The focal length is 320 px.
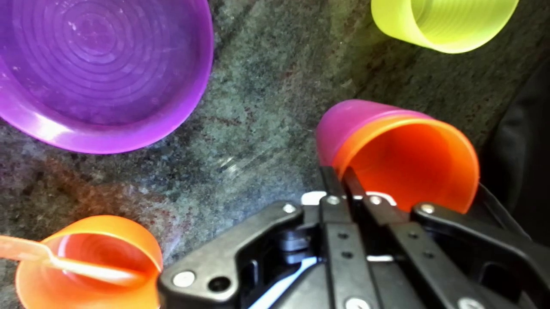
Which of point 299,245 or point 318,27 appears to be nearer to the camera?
point 299,245

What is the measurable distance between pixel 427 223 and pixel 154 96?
0.235 m

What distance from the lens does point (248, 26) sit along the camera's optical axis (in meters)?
0.263

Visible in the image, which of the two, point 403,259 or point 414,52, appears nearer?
point 403,259

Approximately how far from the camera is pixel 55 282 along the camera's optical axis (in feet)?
0.988

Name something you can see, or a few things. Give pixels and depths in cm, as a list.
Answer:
- orange cup (414,156): 20.3 cm

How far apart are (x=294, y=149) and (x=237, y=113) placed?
0.217ft

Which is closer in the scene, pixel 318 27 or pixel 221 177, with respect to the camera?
pixel 318 27

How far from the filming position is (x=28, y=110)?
0.834ft

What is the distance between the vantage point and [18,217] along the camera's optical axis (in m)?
0.294

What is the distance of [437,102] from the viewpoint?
0.311 m

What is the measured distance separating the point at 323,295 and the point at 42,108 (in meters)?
0.282

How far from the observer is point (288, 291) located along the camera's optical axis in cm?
8.4

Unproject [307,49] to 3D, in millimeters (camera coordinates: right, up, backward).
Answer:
(27, 93, -276)

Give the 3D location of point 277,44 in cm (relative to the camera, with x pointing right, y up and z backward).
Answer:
(0.0, 9.6, -27.1)

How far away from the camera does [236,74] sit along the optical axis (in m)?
0.275

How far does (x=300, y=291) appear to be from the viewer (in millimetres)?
83

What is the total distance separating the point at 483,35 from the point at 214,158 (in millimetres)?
231
